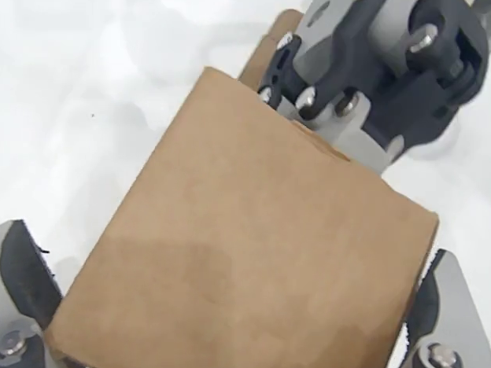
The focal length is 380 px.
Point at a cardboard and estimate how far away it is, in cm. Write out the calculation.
Position in the image: (246, 288)
Opposite edges: (122, 202), (396, 336)
Span in the image = sqrt((396 - 122)^2 + (336 - 202)^2) = 305 px
True span: about 8.3 cm
Depth = focal length * true span / span in the image = 380 * 8.3 / 305 = 10.3 cm
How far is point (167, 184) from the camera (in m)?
0.098
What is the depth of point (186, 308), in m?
0.091
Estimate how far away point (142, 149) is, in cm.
18.3
